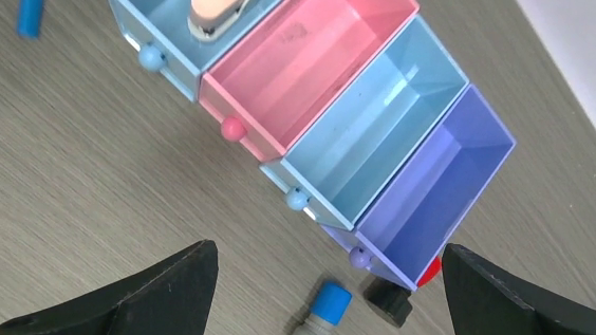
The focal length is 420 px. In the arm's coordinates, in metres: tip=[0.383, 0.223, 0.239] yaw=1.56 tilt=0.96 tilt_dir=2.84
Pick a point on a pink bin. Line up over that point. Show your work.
Pink bin: pixel (283, 75)
Going straight down, the gripper lands at: (234, 229)
Offset right in the picture: about 0.039 m
Offset up in the picture: about 0.134 m
Picture right, in the arm's axes = (cos(yaw), sin(yaw)) = (cos(1.56), sin(1.56)) = (0.011, 1.000)
Picture up, in the arm's axes = (-sin(yaw), cos(yaw)) = (-1.000, 0.011)
Move = offset right * picture right + offset up * picture up = 0.039 * (0.011, 1.000) + 0.134 * (-1.000, 0.011) = (-0.134, 0.040) m
New position = tip + move = (0.383, 0.223) + (-0.134, 0.040) = (0.249, 0.263) m
Length of the move = sqrt((-0.134)^2 + 0.040^2) = 0.140 m
Already lined up (within 0.02 m)? 0.140 >= 0.02, so no
